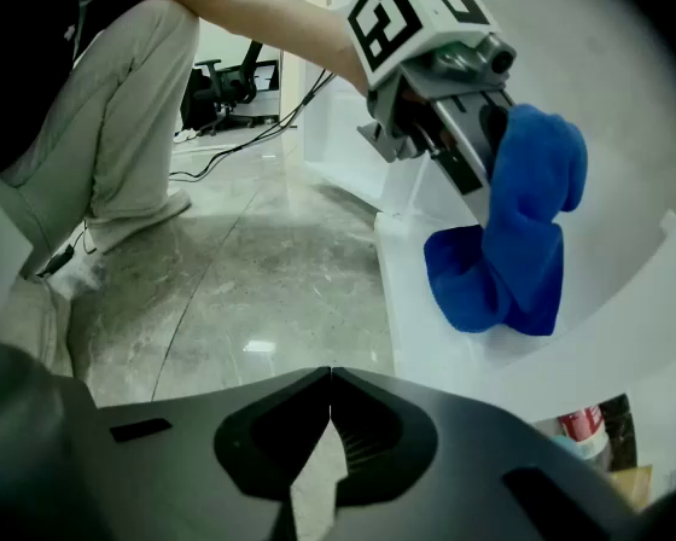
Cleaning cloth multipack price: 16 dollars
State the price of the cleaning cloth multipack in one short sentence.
The cleaning cloth multipack costs 16 dollars.
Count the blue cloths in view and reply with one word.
One
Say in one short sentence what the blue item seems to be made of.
It seems to be made of soft, fuzzy fabric.
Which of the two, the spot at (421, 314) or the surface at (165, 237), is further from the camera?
the surface at (165, 237)
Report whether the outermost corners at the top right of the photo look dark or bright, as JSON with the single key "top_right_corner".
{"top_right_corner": "dark"}
